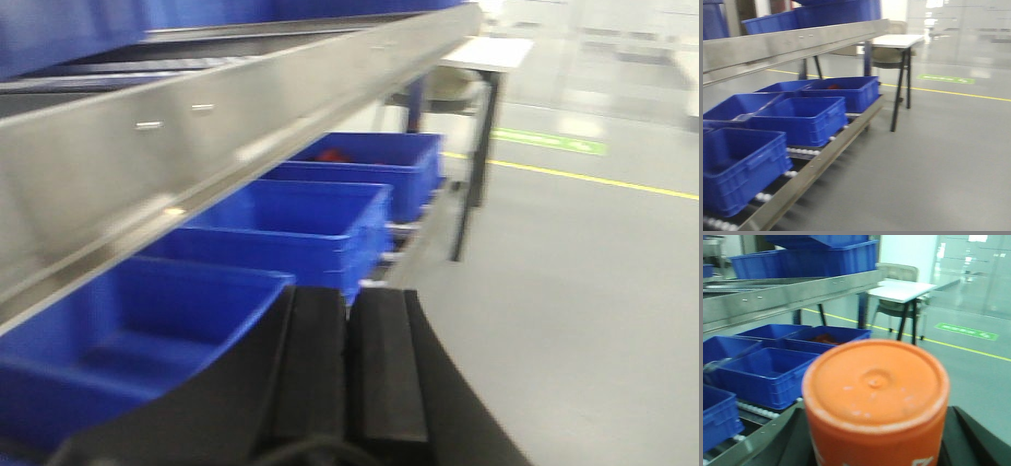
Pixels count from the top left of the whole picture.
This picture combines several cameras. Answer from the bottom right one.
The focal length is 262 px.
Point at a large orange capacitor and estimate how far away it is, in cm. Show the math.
Pixel: (876, 415)
Edge pixels: (806, 414), (945, 414)
Size in pixels = 945 − 806 = 139 px
Real size ≈ 4.2 cm
Distance from the camera = focal length × real size ÷ size in pixels = 262 × 4.2 ÷ 139 = 7.9 cm
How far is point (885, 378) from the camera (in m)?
0.085
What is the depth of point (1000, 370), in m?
3.462
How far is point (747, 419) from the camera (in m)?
1.118
